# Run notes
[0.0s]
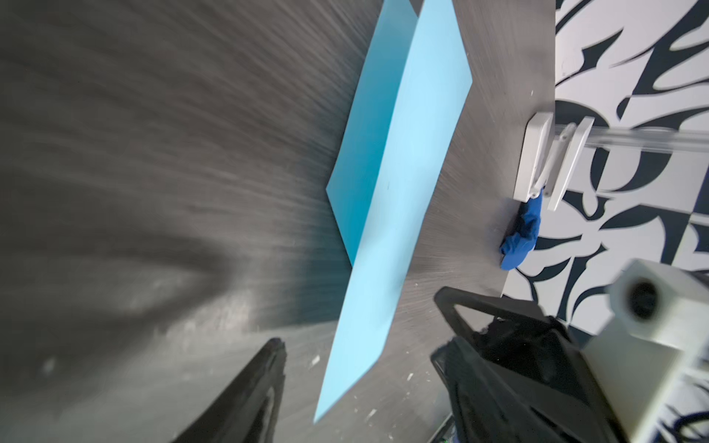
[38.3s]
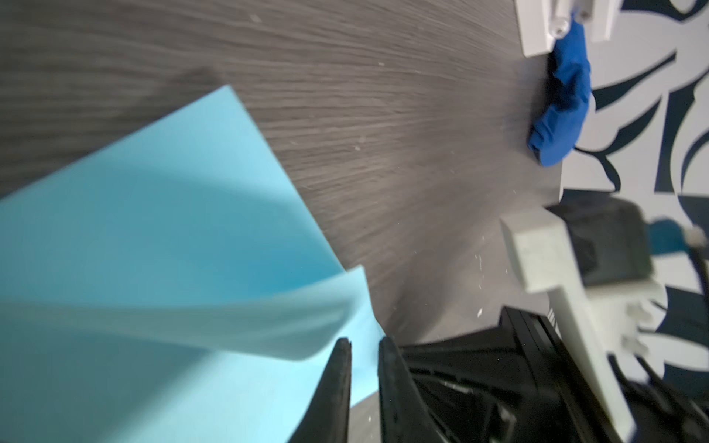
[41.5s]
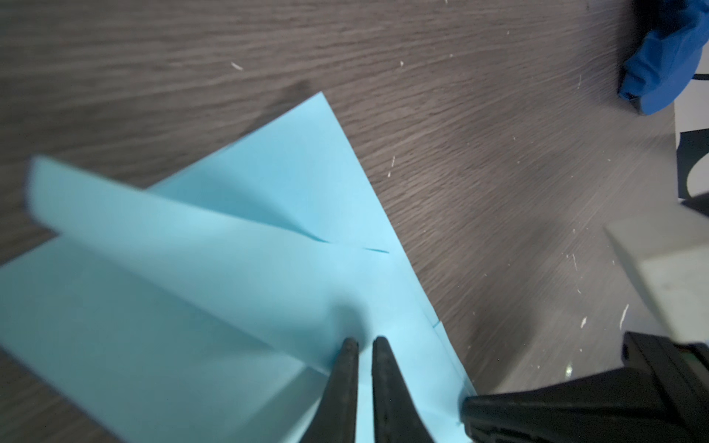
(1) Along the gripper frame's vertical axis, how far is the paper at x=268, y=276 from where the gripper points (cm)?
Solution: up: 3.4
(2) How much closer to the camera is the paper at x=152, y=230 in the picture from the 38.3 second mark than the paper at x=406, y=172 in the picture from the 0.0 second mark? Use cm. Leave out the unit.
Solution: 10.0
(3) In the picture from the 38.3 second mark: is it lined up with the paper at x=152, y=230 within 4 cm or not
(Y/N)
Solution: N
